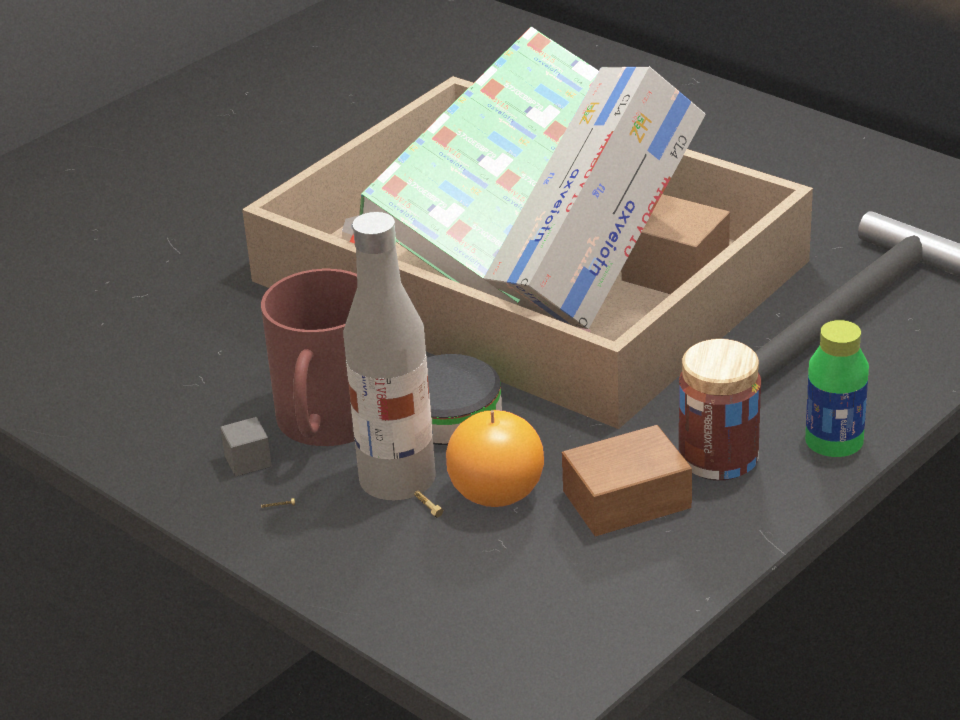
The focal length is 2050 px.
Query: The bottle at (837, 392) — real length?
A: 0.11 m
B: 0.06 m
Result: A
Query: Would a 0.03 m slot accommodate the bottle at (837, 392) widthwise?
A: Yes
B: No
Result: B
